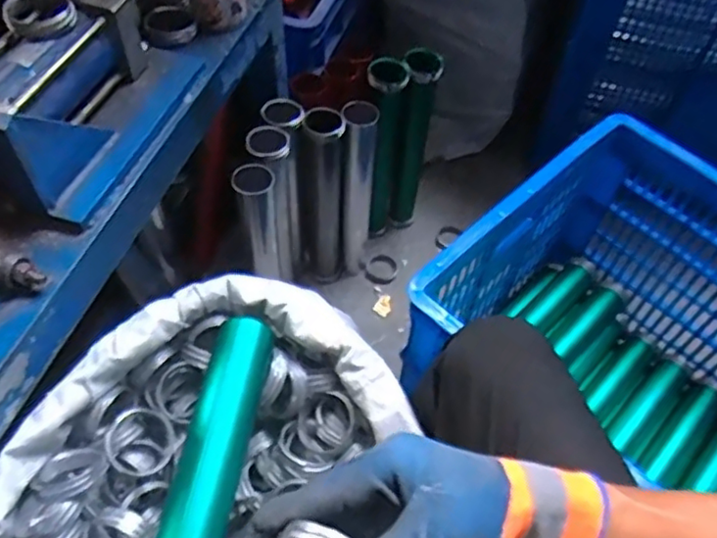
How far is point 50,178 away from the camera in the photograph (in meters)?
0.533

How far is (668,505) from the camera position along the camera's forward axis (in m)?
0.362

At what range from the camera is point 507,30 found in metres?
1.126

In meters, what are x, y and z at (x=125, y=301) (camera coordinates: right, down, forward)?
(-0.345, 0.048, 0.939)

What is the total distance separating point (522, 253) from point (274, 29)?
0.474 m

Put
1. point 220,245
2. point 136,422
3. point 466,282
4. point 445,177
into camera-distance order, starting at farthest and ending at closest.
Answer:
point 445,177 > point 220,245 > point 466,282 > point 136,422

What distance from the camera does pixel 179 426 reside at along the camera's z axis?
0.580 m

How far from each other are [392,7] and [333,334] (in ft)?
2.646

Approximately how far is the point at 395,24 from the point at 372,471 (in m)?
1.013

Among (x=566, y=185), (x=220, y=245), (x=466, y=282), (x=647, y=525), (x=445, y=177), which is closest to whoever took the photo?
(x=647, y=525)

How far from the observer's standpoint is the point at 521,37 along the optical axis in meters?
1.123

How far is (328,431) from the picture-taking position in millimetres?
593

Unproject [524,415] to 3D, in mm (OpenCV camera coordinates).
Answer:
(131, 115, 487)

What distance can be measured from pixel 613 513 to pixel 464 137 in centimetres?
102.5

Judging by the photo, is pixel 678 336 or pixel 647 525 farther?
pixel 678 336

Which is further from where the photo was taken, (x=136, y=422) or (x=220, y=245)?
(x=220, y=245)

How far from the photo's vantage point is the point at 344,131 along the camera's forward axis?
2.873 feet

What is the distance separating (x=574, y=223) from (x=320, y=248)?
0.428 metres

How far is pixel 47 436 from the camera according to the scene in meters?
0.512

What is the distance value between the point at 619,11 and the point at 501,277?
48.3 cm

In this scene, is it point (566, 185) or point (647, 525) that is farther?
point (566, 185)

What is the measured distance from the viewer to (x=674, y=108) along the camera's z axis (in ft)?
3.632

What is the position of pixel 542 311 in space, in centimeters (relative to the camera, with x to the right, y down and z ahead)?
(30.5, 7.0, 102.3)
